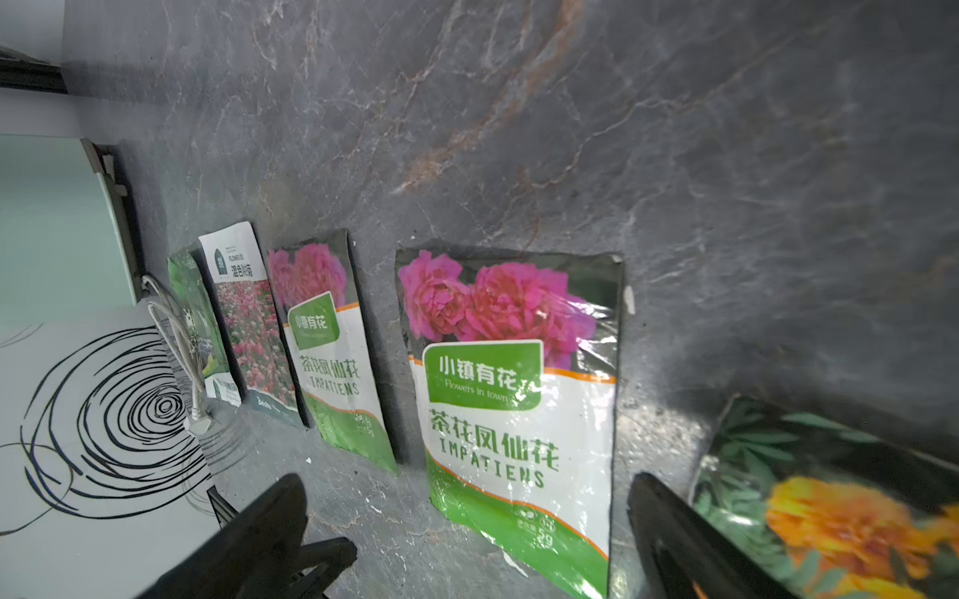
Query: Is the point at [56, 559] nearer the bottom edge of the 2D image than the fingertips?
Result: yes
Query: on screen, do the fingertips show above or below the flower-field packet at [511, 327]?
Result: below
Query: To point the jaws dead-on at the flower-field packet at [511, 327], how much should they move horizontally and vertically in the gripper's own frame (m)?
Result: 0.015 right, 0.018 up
